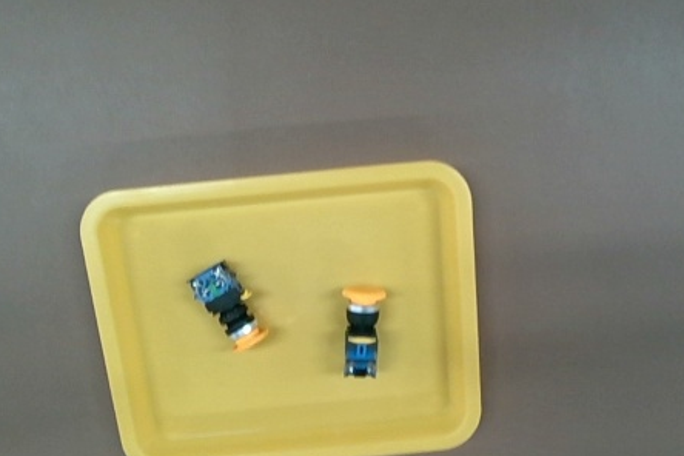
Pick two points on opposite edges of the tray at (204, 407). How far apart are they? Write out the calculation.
Real span ~ 33.3 cm
Edge pixels: (100, 337), (475, 301)
Span in pixels = sqrt((475 - 100)**2 + (337 - 301)**2) = 377 px
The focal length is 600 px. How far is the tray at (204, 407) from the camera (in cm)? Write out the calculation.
Distance from the camera = focal length * real span / span in pixels = 600 * 33.3 / 377 = 53.0 cm
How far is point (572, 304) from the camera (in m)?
0.558
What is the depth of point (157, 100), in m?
0.507
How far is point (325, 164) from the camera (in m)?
0.523
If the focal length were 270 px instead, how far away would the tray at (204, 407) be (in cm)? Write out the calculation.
Distance from the camera = focal length * real span / span in pixels = 270 * 33.3 / 377 = 23.8 cm
